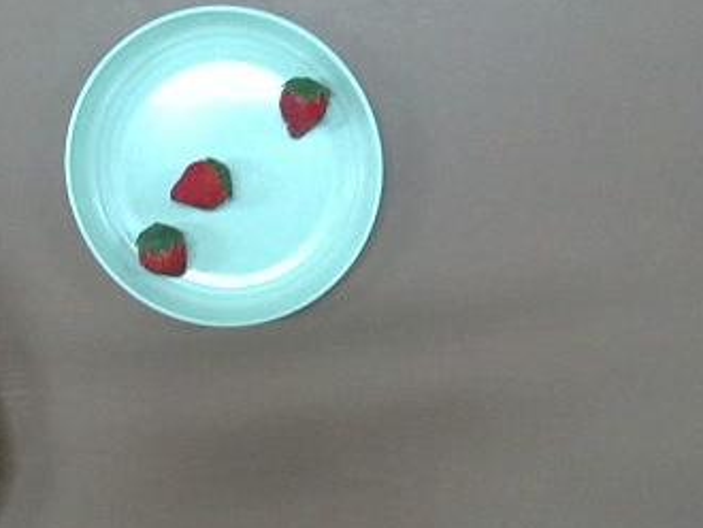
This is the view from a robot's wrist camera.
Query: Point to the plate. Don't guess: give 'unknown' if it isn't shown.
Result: <128, 130>
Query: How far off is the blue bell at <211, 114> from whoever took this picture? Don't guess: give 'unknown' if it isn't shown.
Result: unknown
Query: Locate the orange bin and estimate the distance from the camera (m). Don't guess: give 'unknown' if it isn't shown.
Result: unknown
